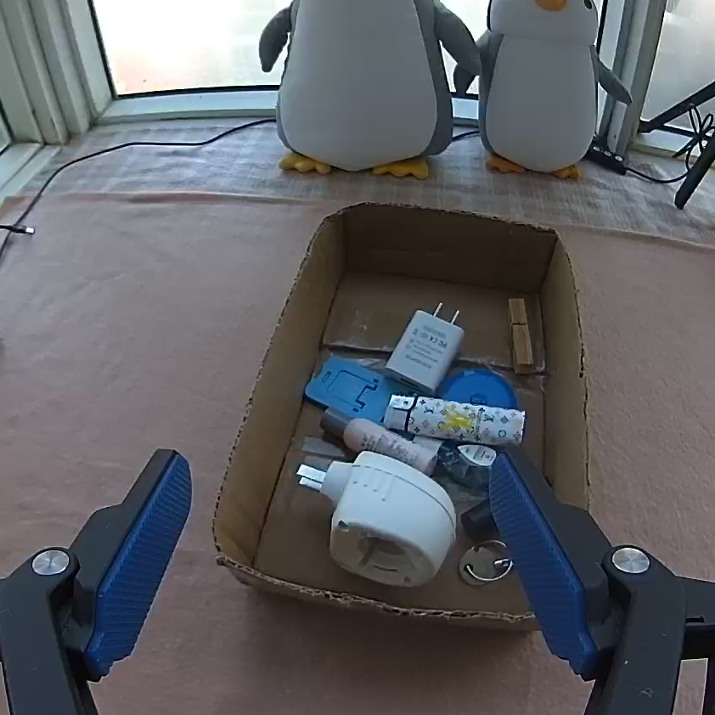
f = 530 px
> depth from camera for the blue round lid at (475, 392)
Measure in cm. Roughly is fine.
about 31 centimeters
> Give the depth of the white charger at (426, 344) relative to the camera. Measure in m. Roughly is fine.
about 0.33 meters
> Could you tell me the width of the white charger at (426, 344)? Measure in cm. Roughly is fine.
about 4 centimeters
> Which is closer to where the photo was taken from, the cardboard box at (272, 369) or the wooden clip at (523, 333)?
the cardboard box
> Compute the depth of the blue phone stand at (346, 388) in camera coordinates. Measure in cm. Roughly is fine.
about 33 centimeters
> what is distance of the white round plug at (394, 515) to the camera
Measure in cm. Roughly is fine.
about 22 centimeters
